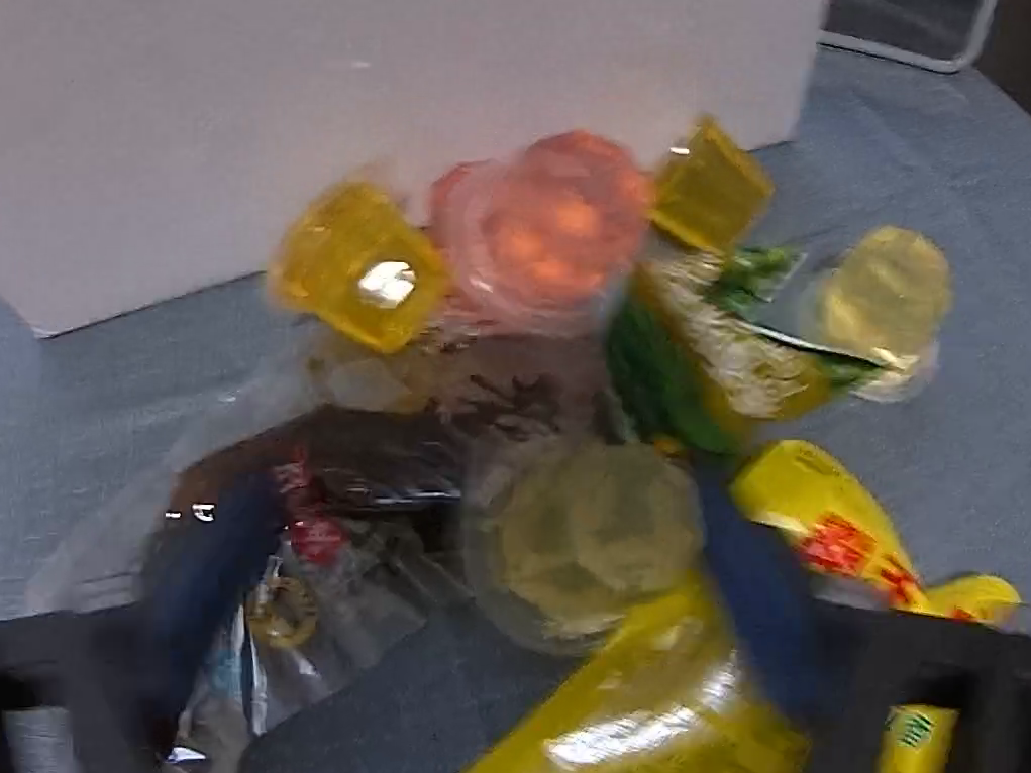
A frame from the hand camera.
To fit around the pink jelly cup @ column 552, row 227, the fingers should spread 4.8 cm.
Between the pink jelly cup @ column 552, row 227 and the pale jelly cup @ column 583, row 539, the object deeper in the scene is the pink jelly cup.
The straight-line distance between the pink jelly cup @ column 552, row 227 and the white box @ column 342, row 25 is 6.8 cm.
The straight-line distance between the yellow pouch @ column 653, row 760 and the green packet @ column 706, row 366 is 8.0 cm.
